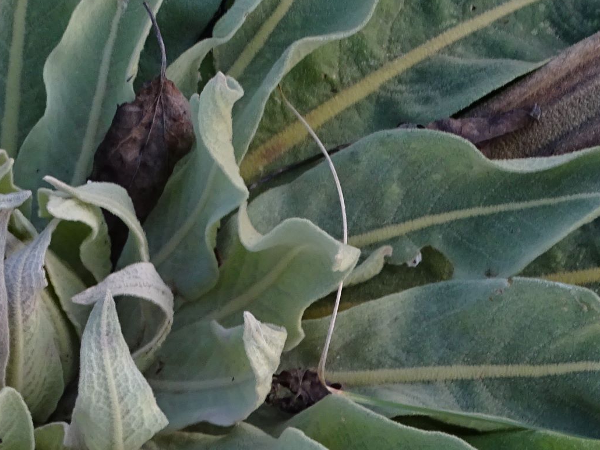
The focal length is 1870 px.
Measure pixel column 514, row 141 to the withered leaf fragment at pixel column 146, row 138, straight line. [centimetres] ~13.3 centimeters
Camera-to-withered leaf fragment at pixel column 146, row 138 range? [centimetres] ~56.8 centimeters
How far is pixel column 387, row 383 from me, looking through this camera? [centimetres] ~57.6 centimeters
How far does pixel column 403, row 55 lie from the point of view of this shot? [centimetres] ~62.4 centimeters
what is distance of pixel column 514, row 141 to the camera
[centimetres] ~61.5 centimeters
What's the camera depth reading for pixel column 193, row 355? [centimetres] ~56.3 centimeters
